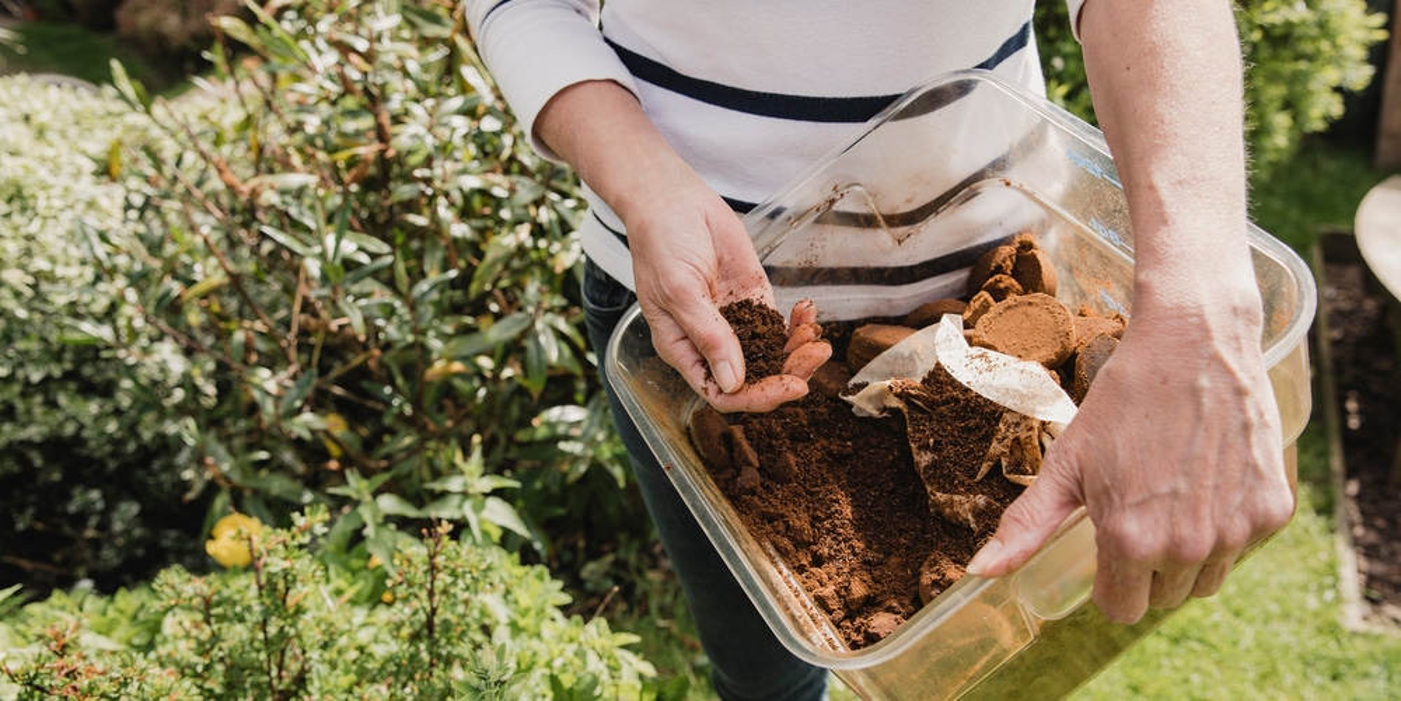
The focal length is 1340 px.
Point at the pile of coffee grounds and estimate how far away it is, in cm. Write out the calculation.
Location: (870, 464)
Endpoints: (778, 553), (1051, 283)
Apparent span = sqrt((1051 - 778)^2 + (553 - 283)^2) = 384 px
Physical span ≈ 19.0 cm
Distance from the camera = focal length * physical span / apparent span = 1340 * 19.0 / 384 = 66.3 cm
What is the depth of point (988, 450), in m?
0.631
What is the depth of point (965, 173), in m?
0.774
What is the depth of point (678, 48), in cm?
76.5
